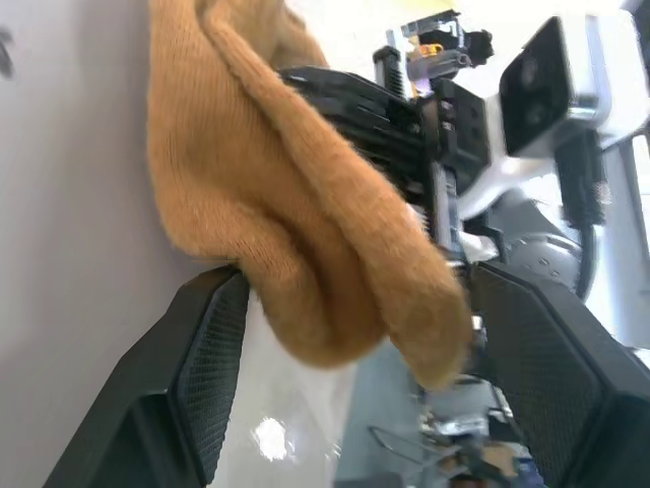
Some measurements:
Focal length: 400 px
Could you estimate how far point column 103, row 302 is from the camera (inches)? 3.4
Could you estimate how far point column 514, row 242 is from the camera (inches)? 9.1
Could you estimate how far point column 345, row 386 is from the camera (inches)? 8.2
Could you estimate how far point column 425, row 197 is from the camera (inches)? 6.7
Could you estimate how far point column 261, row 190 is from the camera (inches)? 3.7
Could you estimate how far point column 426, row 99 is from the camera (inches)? 6.8
